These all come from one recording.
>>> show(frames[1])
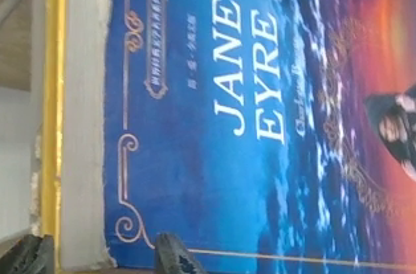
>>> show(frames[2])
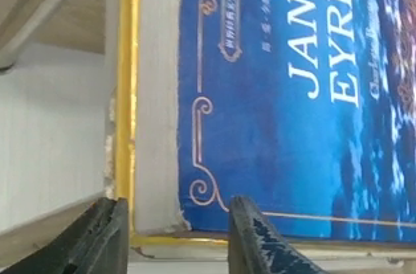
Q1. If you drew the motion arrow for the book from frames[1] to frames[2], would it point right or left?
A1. Right.

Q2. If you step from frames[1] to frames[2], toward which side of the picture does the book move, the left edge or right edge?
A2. Right edge.

